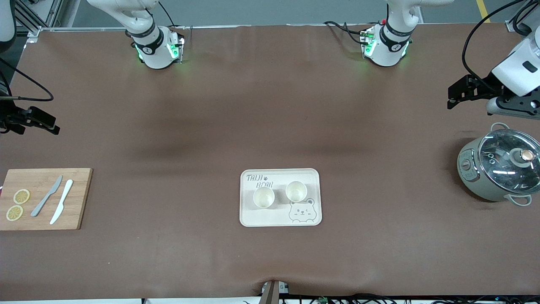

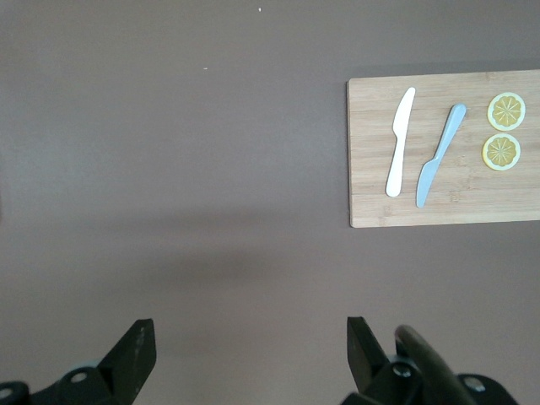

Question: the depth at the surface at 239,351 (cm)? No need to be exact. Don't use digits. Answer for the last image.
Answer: Fifty-seven centimetres.

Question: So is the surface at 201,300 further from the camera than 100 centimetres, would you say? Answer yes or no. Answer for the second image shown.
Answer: No.

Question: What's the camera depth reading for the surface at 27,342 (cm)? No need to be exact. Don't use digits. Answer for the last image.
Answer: Fifty-eight centimetres.

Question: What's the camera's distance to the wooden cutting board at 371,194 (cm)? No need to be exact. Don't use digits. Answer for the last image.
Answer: Fifty-three centimetres.

